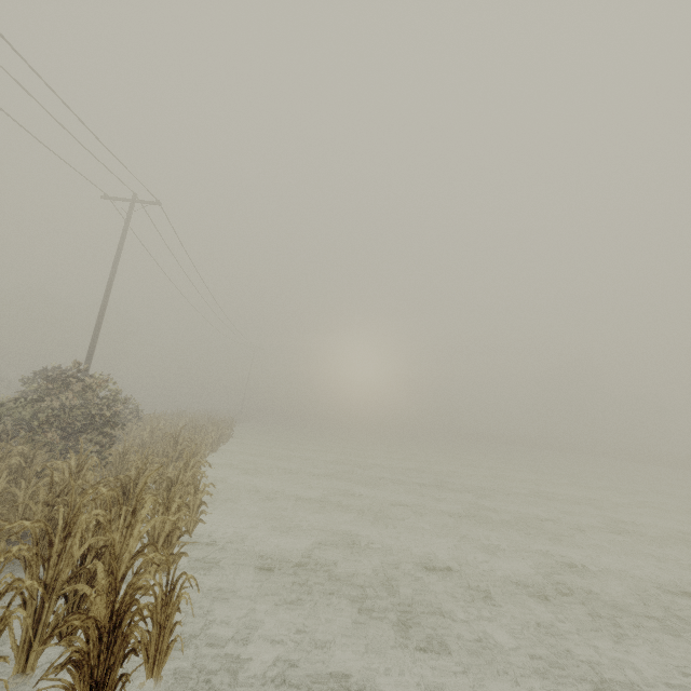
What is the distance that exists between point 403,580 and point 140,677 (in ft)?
15.1

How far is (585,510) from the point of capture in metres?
14.8

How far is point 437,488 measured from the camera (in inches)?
643

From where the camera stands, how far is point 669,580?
8.09m

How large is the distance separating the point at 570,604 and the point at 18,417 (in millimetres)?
14227

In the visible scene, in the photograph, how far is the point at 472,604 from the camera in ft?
20.2

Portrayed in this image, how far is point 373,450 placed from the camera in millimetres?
33312

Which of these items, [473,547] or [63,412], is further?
[63,412]

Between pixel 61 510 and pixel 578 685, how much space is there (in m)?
6.72

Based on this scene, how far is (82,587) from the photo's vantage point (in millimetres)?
3393

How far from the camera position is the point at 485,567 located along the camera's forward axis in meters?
7.80

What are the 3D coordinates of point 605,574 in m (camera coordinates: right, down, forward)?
(6.04, 5.34, 8.04)

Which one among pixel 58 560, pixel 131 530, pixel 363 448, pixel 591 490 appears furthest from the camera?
pixel 363 448

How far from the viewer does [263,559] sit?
279 inches

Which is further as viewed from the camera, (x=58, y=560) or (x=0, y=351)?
(x=0, y=351)

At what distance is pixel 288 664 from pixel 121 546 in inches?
101

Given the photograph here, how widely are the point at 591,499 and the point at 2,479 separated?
74.2 ft

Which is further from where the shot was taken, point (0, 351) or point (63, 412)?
point (0, 351)

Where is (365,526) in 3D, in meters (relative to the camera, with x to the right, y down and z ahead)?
(0.57, 5.16, 9.86)

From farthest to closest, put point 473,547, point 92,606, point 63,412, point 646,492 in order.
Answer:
point 646,492 → point 63,412 → point 473,547 → point 92,606
